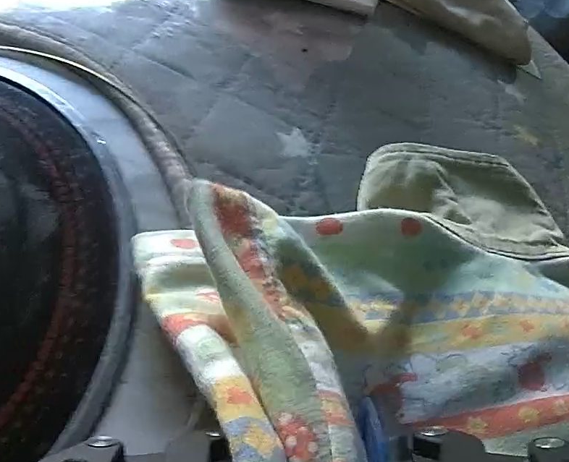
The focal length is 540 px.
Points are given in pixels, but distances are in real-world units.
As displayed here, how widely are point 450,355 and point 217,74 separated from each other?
185 mm

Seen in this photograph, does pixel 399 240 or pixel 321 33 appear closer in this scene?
pixel 399 240

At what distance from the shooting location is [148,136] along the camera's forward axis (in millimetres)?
232

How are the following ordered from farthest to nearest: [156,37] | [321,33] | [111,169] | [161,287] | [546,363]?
[321,33] → [156,37] → [111,169] → [546,363] → [161,287]

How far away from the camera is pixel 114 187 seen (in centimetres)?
21.1

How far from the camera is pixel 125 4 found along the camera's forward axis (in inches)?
11.59

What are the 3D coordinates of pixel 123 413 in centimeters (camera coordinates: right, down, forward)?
(-5.1, 5.5, 15.5)

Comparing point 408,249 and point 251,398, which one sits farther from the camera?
point 408,249

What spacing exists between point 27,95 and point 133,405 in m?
0.157

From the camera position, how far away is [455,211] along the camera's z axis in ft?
0.794

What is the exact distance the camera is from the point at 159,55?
272 mm

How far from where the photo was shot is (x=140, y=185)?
0.215m

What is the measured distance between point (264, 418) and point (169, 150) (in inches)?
5.62

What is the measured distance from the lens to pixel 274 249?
15.6 cm

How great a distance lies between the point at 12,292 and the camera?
17.2 centimetres

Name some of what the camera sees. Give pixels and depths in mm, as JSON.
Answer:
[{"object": "green garment", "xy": [451, 198], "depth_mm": 248}, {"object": "patterned cloth", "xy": [465, 335], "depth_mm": 192}]

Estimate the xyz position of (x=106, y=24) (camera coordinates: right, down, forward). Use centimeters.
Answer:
(-10.1, -11.7, 27.7)

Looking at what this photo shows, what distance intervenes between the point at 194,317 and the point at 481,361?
0.107m
